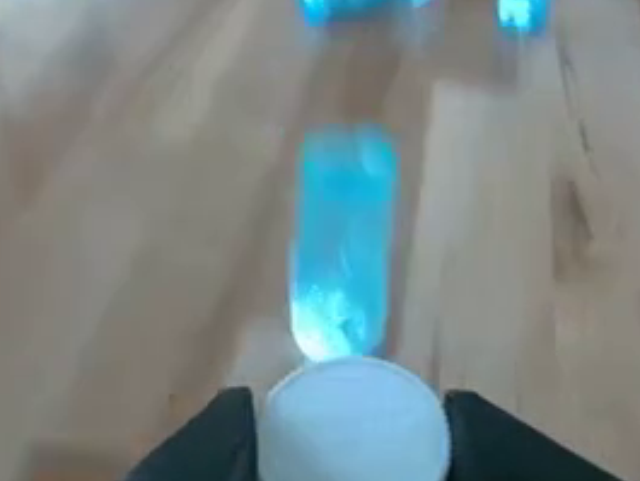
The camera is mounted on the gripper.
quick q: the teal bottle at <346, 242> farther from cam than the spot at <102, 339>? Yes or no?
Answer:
No
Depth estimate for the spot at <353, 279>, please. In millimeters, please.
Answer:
199 mm
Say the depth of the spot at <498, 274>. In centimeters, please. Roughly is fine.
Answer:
24 cm
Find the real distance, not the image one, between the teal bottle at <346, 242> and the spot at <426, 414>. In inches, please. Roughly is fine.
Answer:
4 in
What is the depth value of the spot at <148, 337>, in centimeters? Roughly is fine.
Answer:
22 cm
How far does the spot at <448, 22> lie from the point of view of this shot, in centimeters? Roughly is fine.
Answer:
36 cm
